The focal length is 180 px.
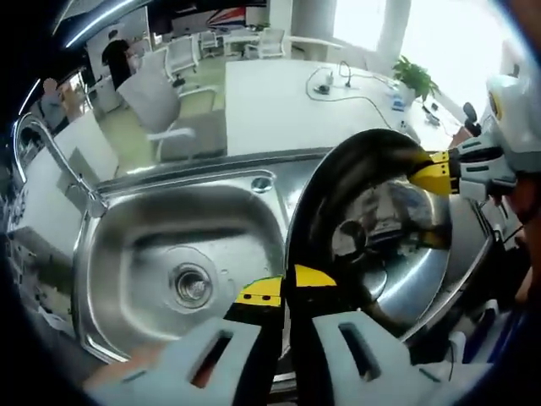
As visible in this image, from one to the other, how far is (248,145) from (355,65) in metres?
4.086

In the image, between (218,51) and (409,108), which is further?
(218,51)

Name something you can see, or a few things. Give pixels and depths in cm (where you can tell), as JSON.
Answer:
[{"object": "drain", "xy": [192, 285], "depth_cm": 34.8}, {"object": "sink basin", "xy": [185, 255], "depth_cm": 37.5}, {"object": "small plant", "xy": [417, 78]}]

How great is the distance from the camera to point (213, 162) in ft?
1.122

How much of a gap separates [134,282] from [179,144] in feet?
2.730

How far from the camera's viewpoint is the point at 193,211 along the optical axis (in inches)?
13.75

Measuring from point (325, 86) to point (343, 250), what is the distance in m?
0.808

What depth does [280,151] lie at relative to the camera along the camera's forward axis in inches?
14.43

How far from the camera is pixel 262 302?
0.075 meters

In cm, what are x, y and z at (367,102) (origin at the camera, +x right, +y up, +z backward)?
(44.9, 45.0, -71.4)

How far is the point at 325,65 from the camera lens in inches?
43.30

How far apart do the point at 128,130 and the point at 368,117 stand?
2.788m

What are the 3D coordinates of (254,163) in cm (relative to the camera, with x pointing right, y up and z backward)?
(-4.4, 6.1, -35.2)

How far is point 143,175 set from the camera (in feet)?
1.046

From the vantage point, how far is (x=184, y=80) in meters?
2.548

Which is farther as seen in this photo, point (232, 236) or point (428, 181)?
point (232, 236)

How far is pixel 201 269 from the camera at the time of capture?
363 millimetres

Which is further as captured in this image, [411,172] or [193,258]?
[193,258]
